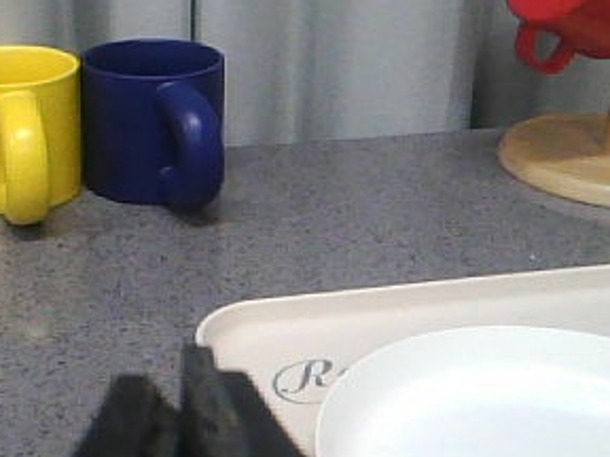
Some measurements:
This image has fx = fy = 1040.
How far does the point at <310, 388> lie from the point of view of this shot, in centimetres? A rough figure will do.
45 cm
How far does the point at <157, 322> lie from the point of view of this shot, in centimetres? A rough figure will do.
49 cm
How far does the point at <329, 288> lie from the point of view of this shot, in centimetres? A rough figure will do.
53 cm
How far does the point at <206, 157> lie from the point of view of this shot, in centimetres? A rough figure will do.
57 cm
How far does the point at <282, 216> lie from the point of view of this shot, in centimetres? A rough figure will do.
61 cm
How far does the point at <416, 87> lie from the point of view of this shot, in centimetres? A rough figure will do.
74 cm
